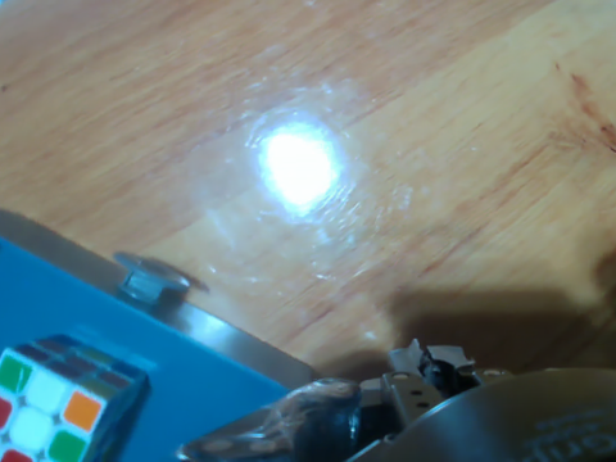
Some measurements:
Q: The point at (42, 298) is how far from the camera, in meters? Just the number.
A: 0.336
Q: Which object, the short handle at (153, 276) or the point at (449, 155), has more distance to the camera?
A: point at (449, 155)
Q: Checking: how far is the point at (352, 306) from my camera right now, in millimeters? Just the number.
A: 330
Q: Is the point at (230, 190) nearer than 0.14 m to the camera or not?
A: no
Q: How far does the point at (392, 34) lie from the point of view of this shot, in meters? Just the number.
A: 0.328
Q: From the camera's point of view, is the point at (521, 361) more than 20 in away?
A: no
